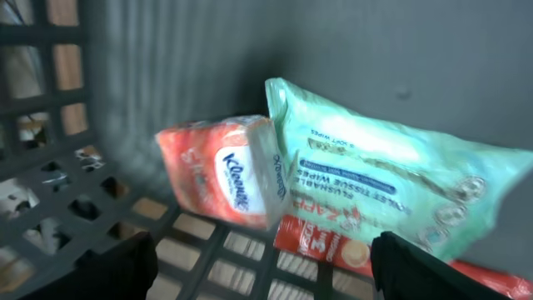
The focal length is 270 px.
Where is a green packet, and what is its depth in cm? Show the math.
Pixel: (415, 182)
Endpoints: (280, 148), (497, 211)
Span in the image = √((497 - 280)² + (211 - 148)²) = 226 px
Physical span ≈ 11.0 cm
Depth = focal length · physical span / span in the image = 270 · 11.0 / 226 = 13.1 cm
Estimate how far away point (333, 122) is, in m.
0.13
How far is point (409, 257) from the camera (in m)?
0.08
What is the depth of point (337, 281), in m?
0.17
